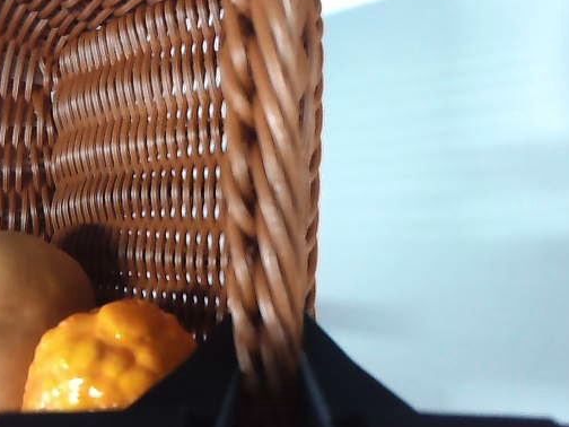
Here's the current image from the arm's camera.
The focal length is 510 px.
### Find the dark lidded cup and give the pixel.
I can't see the dark lidded cup here.

### depth check: point 289,322 beyond point 536,333? Reply YES or NO.
NO

### I need to know: is point 241,175 over 20 cm from the camera? Reply YES or NO.
NO

### Estimate depth: the basket at 263,149. Measure in centimeters.
9.3 cm

